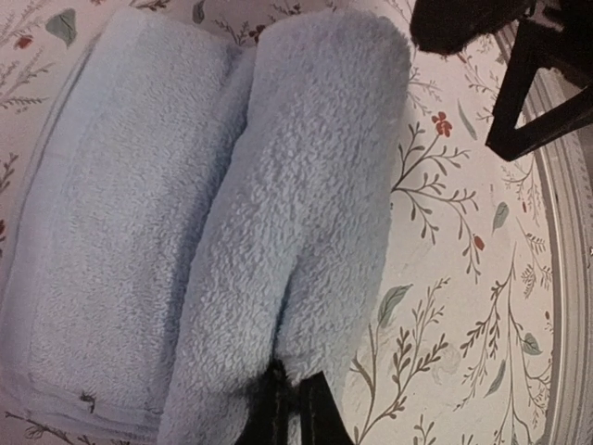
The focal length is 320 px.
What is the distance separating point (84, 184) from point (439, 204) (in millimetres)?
177

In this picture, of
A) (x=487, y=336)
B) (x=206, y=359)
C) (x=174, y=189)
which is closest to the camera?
(x=206, y=359)

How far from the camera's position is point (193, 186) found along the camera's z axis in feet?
0.41

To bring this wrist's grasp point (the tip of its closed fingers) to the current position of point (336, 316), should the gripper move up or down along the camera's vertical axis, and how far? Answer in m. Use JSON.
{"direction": "up", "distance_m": 0.023}

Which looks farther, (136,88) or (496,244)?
(496,244)

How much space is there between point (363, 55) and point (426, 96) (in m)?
0.11

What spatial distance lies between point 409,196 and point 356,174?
2.96 inches

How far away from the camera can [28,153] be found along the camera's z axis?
0.10 m

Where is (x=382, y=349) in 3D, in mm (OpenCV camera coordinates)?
(41, 62, 135)

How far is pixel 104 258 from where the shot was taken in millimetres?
108

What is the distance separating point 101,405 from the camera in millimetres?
94

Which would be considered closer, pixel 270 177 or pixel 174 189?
pixel 270 177

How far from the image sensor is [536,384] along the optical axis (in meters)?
0.17

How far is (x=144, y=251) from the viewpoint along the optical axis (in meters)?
0.11

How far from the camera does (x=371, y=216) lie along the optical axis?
0.316ft

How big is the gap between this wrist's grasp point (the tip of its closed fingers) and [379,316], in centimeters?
6.0

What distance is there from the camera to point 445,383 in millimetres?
142

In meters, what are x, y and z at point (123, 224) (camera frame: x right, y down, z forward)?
(-0.068, 0.003, 0.113)

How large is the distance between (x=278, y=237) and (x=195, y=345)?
0.129ft

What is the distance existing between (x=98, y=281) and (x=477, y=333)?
0.640 ft

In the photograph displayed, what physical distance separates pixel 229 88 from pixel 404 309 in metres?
0.14

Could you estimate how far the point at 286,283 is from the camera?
3.45 inches

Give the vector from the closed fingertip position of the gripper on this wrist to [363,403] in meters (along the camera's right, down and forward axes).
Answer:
(0.032, 0.034, 0.033)

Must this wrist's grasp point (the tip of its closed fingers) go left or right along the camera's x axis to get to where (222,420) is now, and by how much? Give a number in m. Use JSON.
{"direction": "left", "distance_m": 0.022}

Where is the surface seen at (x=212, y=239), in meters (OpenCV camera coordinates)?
(-0.024, 0.006, 0.092)

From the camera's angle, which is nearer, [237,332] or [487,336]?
[237,332]

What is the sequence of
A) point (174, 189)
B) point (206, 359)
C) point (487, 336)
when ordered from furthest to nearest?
point (487, 336)
point (174, 189)
point (206, 359)
